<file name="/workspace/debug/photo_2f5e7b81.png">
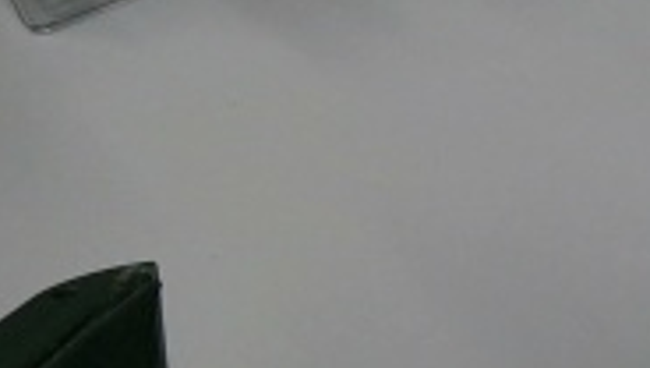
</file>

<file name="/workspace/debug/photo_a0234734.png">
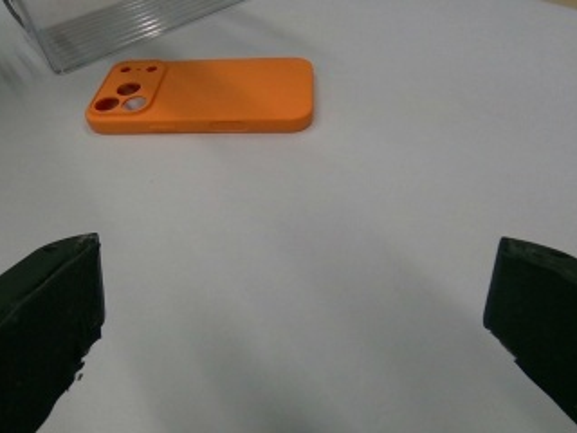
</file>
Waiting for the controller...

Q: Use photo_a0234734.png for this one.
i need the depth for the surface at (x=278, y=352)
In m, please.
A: 0.161 meters
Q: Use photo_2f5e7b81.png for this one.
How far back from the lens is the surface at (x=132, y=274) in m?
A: 0.088 meters
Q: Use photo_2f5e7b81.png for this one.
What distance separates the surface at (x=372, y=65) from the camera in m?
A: 0.296 meters
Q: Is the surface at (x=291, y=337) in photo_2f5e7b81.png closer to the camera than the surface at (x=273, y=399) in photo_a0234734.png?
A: no
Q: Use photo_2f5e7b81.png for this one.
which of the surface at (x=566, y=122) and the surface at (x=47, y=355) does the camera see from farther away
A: the surface at (x=566, y=122)
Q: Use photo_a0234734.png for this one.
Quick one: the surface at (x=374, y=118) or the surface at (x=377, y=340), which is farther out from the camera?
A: the surface at (x=374, y=118)
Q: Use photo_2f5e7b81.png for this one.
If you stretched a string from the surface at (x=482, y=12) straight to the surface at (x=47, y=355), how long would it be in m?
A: 0.266 meters
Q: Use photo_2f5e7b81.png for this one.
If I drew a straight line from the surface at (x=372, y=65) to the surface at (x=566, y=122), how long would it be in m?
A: 0.080 meters
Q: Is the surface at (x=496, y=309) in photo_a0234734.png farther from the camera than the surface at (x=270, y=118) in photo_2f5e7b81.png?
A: no
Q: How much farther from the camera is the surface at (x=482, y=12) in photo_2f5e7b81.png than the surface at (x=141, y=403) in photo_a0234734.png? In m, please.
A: 0.161 meters
